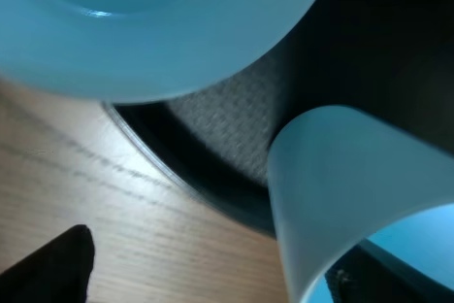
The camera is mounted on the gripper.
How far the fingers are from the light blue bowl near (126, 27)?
Approximately 7.1 cm.
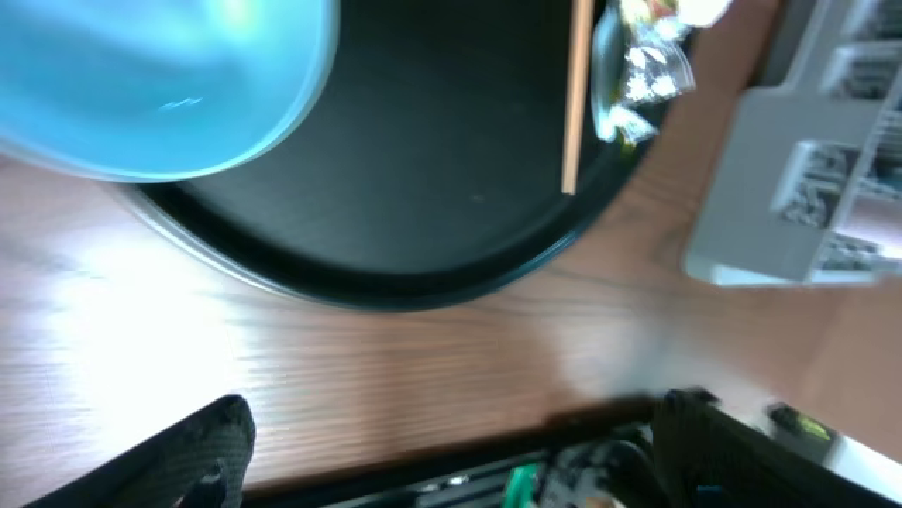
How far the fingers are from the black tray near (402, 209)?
Approximately 17.0 cm.
